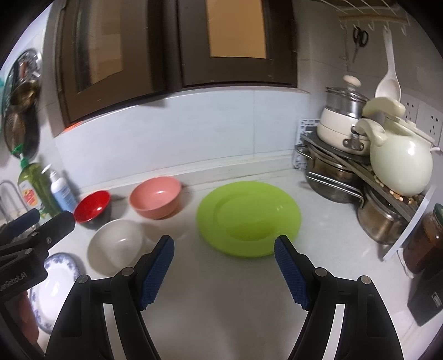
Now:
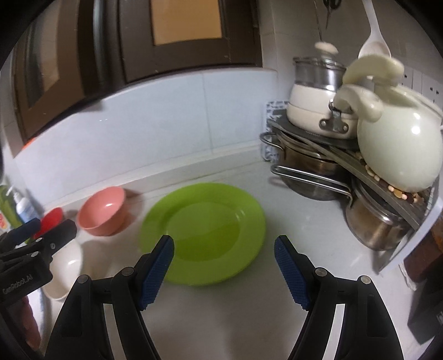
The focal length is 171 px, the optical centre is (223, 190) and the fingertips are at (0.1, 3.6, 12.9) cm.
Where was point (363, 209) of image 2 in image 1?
[372, 209]
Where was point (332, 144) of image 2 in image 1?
[350, 158]
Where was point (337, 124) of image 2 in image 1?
[356, 143]
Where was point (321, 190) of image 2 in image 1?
[339, 194]
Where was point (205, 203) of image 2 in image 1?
[249, 198]
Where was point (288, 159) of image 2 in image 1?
[316, 167]
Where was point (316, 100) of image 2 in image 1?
[341, 124]
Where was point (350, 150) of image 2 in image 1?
[364, 163]
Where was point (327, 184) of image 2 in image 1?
[345, 188]
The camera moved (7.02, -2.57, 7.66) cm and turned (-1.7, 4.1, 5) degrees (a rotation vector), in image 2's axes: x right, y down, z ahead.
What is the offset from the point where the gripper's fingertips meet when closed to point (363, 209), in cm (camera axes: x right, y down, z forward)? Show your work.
In image 1: (372, 209)
Lens distortion: too large to triangulate
Depth by eye ≈ 20.7 cm
Right of the camera ≈ 22.6 cm
Down from the camera ≈ 3.0 cm
From the fingertips = (right, down, depth) - fingertips = (22.6, 3.0, 20.7) - (0.1, 3.6, 12.9) = (22.5, -0.6, 7.8) cm
Would the fingertips close on that exact spot? no
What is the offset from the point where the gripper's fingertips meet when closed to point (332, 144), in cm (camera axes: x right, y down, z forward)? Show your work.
In image 1: (350, 158)
Lens distortion: too large to triangulate
Depth by eye ≈ 23.6 cm
Right of the camera ≈ 18.1 cm
Down from the camera ≈ -7.7 cm
From the fingertips = (right, down, depth) - fingertips = (18.1, -7.7, 23.6) - (0.1, 3.6, 12.9) = (18.0, -11.3, 10.7) cm
Would the fingertips close on that exact spot? no
